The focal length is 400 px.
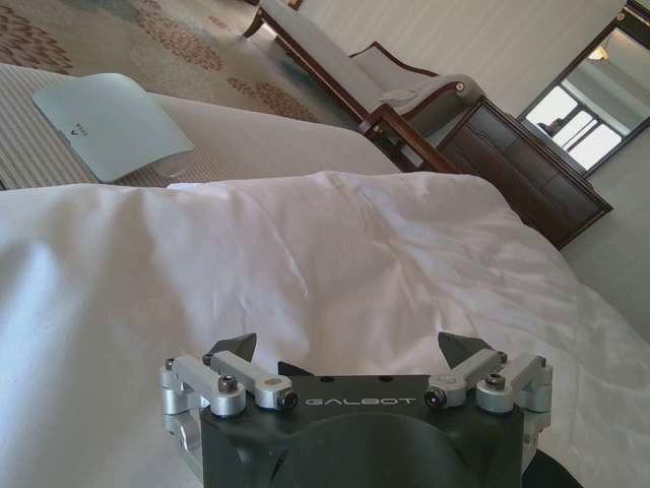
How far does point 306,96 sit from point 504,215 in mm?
2261

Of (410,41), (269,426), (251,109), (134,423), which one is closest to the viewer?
(269,426)

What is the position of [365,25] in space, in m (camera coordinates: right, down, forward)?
(0.329, -1.956, 3.491)

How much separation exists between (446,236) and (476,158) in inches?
93.20

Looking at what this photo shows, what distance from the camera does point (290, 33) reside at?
307.4 centimetres

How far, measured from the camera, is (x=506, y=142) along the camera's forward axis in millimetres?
2754

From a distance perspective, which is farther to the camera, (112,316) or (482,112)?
(482,112)

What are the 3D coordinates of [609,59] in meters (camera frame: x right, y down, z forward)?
(1.936, -1.303, 2.732)

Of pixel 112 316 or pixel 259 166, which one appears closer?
pixel 112 316

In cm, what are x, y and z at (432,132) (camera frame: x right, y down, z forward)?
(80.7, -90.1, 308.9)

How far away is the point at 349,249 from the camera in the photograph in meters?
0.431

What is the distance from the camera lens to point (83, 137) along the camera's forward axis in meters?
0.553

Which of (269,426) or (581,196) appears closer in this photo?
(269,426)

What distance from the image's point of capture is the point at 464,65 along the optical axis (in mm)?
3180

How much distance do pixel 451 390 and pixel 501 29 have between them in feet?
11.807

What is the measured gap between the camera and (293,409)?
0.118 meters

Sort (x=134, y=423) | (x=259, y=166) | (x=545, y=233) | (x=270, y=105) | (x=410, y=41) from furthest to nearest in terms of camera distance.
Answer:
(x=410, y=41) → (x=545, y=233) → (x=270, y=105) → (x=259, y=166) → (x=134, y=423)

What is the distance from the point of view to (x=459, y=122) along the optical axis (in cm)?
288.4

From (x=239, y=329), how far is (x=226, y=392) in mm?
164

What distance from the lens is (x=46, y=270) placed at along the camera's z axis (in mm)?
195

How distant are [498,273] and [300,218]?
1.848 ft

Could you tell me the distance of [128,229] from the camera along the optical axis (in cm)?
24.8

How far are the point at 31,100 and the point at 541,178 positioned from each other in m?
2.833
